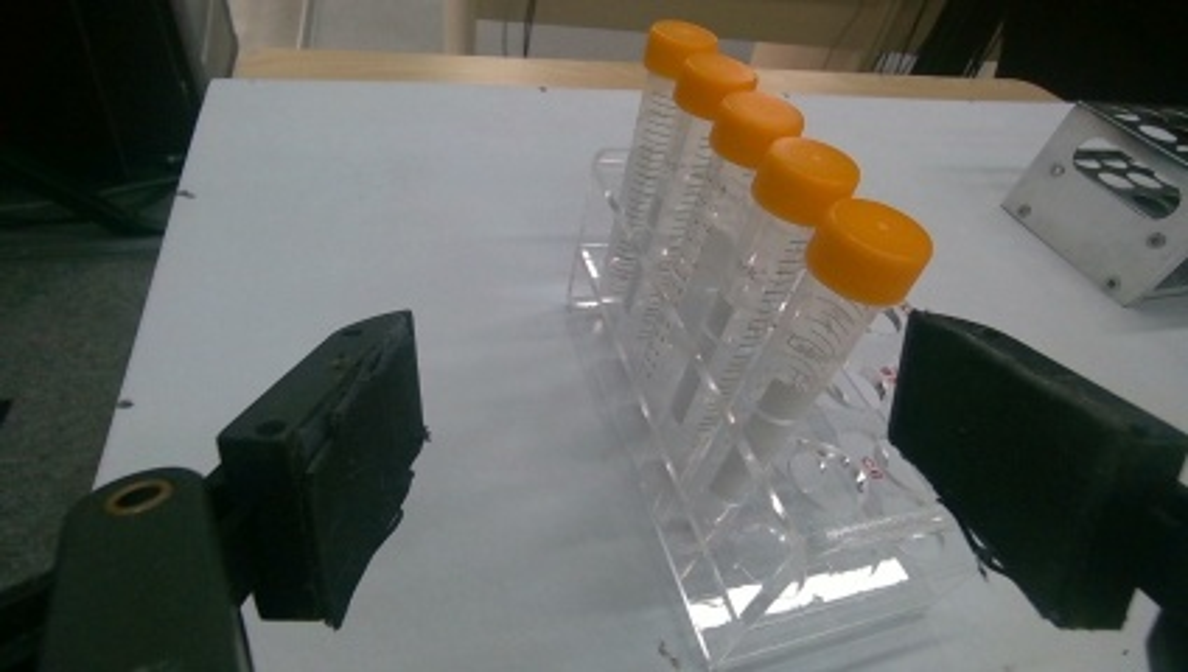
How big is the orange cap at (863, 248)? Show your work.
True size: about 1.9 cm
Edge pixels: (824, 223), (914, 280)
Size in pixels = sqrt((914 - 824)^2 + (280 - 223)^2) = 107 px
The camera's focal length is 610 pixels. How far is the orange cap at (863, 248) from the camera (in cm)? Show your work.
Depth = focal length * true size / size in pixels = 610 * 1.9 / 107 = 10.8 cm
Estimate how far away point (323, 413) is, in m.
0.067
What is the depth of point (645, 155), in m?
0.197
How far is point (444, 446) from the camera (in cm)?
20.7
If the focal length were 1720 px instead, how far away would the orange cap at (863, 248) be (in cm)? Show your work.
Depth = focal length * true size / size in pixels = 1720 * 1.9 / 107 = 30.5 cm
